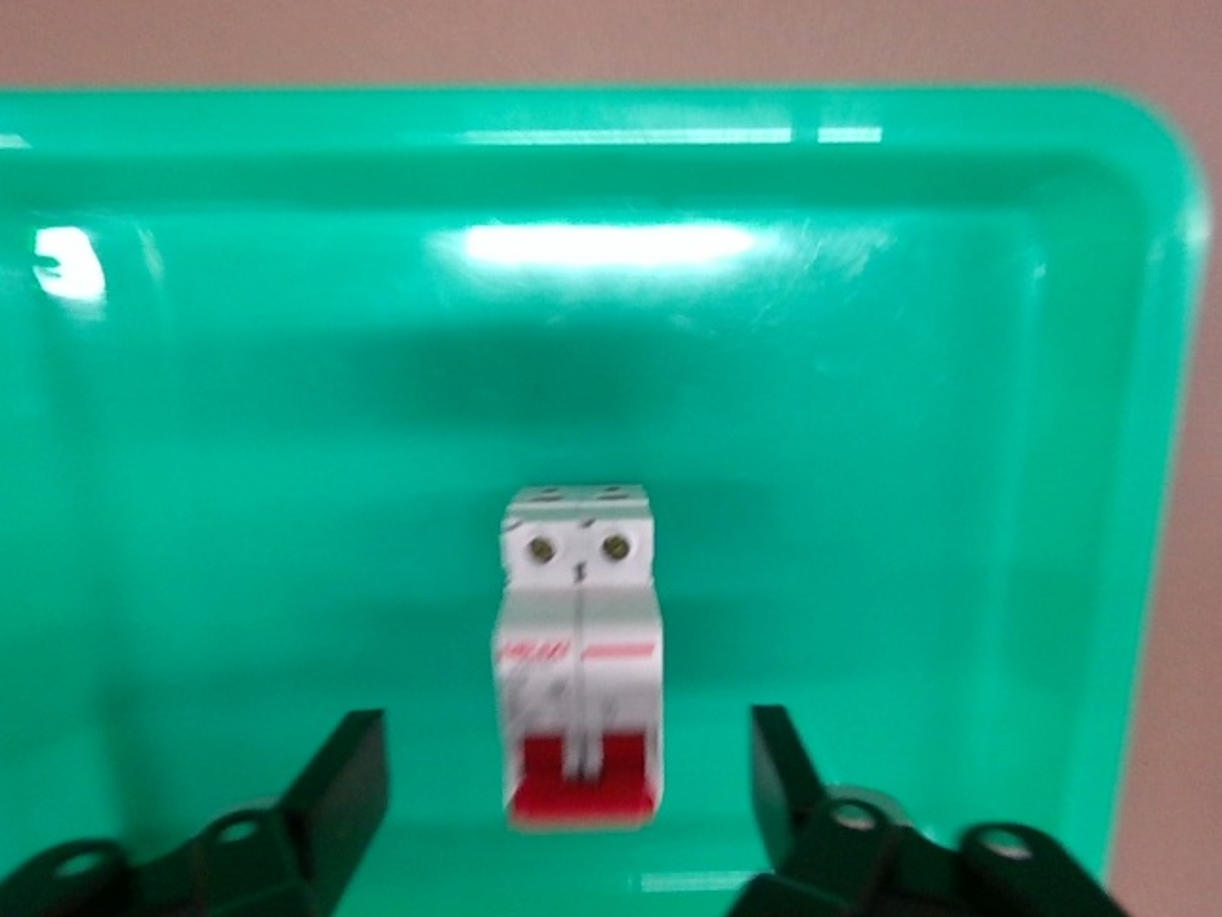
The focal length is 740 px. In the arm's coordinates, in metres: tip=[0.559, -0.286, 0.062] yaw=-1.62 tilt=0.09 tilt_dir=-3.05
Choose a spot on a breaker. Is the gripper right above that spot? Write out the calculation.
Breaker: at (577, 660)
Spot straight below the gripper: (566, 730)
Gap right in the picture ≈ 0.002 m
Gap up in the picture ≈ 0.017 m
Picture right, in the arm's axes = (cos(yaw), sin(yaw)) = (cos(-1.62), sin(-1.62)) = (-0.049, -0.999)
Picture up, in the arm's axes = (-sin(yaw), cos(yaw)) = (0.999, -0.049)
Move = gap right * picture right + gap up * picture up = 0.002 * (-0.049, -0.999) + 0.017 * (0.999, -0.049) = (0.017, -0.003) m
Goal = tip + move = (0.559, -0.286) + (0.017, -0.003) = (0.576, -0.289) m
Distance to move = sqrt(0.017^2 + (-0.003)^2) = 0.017 m
Lined up (within 0.02 m)? 0.017 < 0.02, so yes
